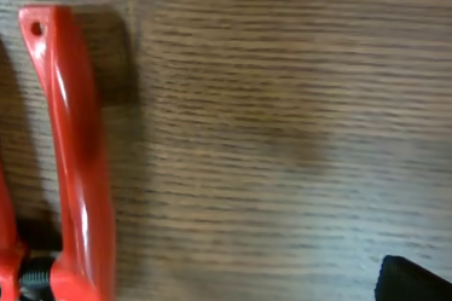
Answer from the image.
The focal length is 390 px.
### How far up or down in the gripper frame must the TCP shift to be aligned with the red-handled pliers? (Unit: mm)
down: 29 millimetres

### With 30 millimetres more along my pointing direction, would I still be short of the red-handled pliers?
no

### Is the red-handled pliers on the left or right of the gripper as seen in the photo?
left

